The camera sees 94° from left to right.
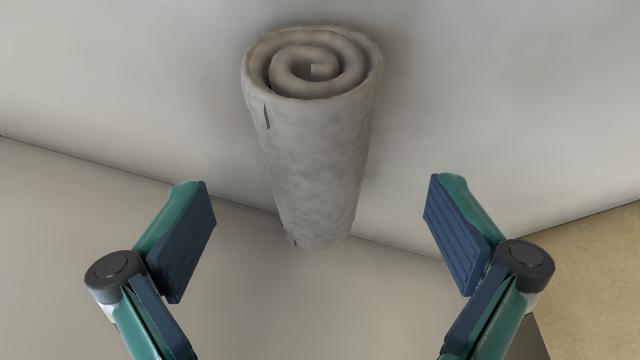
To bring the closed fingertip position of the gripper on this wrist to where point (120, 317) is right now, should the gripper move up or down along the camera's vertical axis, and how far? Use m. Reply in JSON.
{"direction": "down", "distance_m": 0.031}

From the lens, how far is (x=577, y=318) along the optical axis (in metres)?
0.251

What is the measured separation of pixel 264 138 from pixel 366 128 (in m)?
0.040

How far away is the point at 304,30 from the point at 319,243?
0.394ft

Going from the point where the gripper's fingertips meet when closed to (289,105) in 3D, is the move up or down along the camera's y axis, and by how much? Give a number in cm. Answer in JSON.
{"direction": "up", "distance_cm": 3.1}

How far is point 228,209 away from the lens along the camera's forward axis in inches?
8.87

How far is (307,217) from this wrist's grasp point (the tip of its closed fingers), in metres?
0.025

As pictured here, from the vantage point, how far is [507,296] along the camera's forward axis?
80 millimetres

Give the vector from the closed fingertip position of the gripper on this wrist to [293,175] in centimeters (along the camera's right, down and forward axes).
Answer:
(-1.0, -1.0, -1.0)

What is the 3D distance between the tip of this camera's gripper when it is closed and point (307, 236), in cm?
4.9

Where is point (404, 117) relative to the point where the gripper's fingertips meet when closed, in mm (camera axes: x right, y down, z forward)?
(46, -42, 25)

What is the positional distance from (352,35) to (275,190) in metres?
0.078

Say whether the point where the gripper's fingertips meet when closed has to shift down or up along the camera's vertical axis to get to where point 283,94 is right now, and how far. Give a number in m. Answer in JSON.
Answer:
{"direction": "up", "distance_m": 0.037}

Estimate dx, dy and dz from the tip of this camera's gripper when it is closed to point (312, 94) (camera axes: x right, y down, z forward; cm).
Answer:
(-0.2, -3.6, -3.9)

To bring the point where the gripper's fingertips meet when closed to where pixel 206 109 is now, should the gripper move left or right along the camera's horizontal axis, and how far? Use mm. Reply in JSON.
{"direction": "left", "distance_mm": 57}

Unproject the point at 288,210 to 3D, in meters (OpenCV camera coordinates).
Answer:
(-0.016, 0.016, 0.158)

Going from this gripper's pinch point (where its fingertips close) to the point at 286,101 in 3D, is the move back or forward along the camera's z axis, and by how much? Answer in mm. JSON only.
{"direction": "back", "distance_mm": 44}

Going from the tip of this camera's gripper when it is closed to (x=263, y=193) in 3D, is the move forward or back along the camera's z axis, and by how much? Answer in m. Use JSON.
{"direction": "forward", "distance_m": 0.088}

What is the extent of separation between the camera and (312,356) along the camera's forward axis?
212 millimetres

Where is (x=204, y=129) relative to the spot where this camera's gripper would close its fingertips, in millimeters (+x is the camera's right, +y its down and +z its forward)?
(-62, -36, 29)
